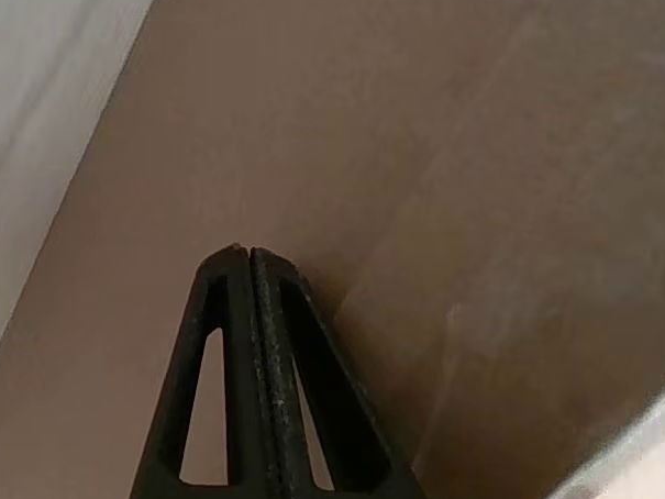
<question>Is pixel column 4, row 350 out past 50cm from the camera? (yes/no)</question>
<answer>No</answer>
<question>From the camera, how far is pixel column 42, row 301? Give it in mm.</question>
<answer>~213mm</answer>
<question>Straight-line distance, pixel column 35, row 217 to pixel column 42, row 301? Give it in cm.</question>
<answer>~3.0cm</answer>
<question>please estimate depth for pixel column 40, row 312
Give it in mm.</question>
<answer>~213mm</answer>
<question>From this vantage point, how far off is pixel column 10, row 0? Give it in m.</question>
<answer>~0.150m</answer>
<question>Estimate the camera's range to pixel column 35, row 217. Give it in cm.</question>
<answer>~19.9cm</answer>
